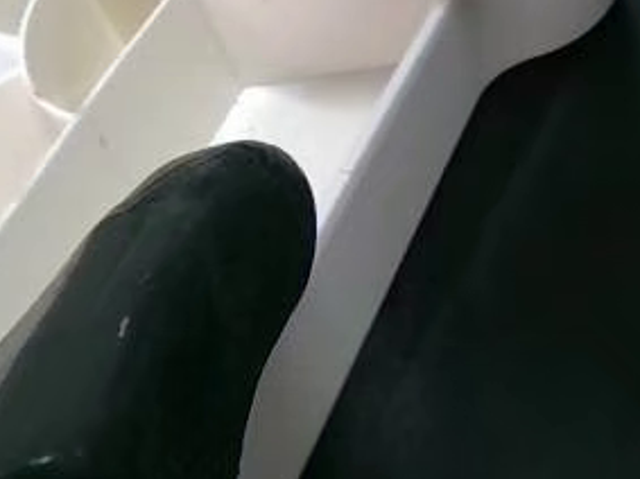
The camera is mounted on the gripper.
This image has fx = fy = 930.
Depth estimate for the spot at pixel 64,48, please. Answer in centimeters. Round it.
19 cm.
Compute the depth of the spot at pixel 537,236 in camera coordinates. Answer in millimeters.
179 mm.
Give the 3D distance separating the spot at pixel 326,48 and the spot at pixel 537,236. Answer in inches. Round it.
2 in.
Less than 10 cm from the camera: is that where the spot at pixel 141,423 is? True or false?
True.
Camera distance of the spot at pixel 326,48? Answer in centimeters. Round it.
19 cm.
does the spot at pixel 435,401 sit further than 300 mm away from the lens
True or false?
False.
